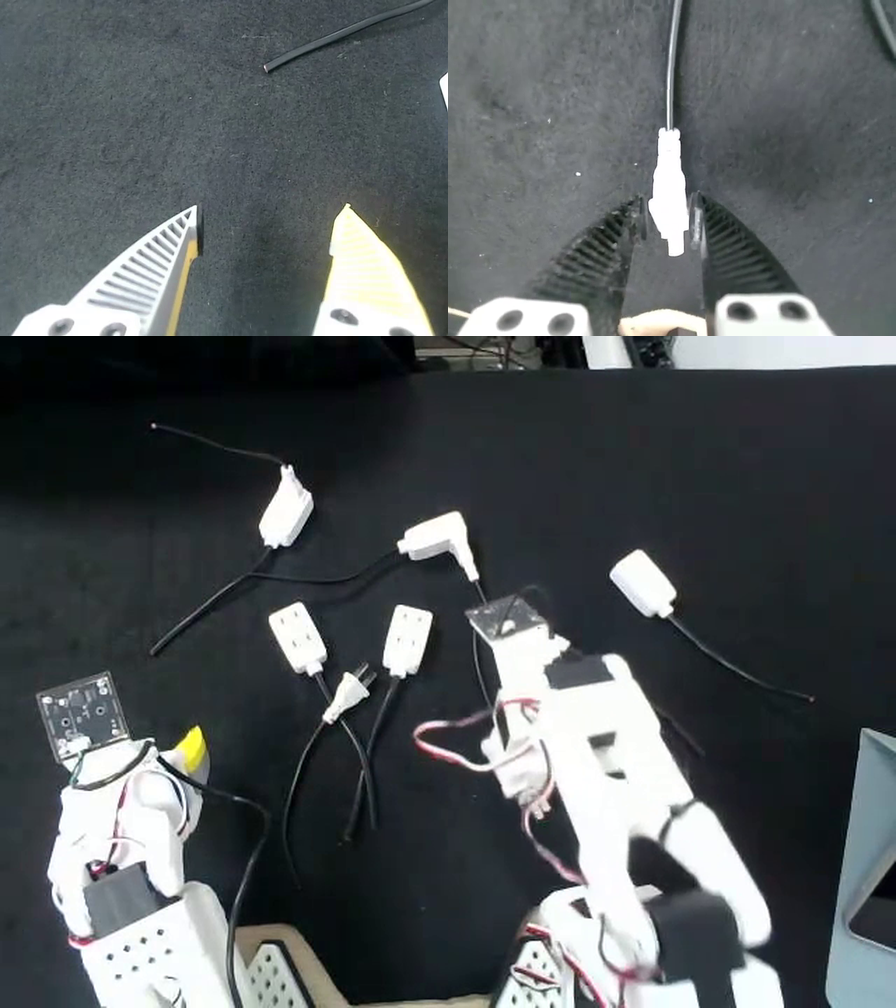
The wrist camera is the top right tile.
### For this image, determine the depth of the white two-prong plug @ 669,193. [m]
about 0.122 m

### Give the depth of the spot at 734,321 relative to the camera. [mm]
about 73 mm

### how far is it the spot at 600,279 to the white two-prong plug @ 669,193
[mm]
about 44 mm

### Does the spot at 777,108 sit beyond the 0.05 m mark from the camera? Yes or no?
yes

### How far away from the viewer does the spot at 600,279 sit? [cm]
about 8.8 cm

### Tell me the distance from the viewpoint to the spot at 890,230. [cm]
about 14.5 cm

